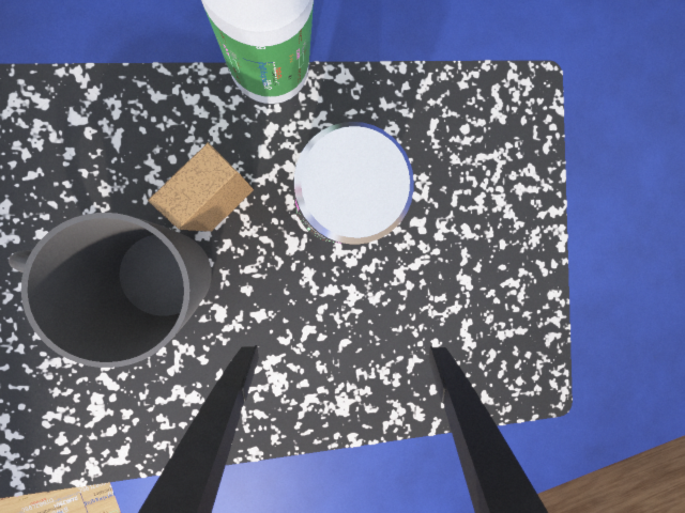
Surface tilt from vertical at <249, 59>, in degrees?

0°

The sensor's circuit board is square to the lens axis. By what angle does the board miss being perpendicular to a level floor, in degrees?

82°

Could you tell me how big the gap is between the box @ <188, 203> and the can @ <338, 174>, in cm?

3.6 cm

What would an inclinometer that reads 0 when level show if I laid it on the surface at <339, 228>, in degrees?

1°

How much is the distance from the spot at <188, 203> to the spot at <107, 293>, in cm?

12.0 cm

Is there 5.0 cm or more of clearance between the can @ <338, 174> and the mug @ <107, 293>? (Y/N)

Y

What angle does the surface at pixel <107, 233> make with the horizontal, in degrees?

85°

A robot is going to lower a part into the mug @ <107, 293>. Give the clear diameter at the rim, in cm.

8.6 cm

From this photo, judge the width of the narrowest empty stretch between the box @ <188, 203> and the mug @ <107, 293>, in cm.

0.7 cm

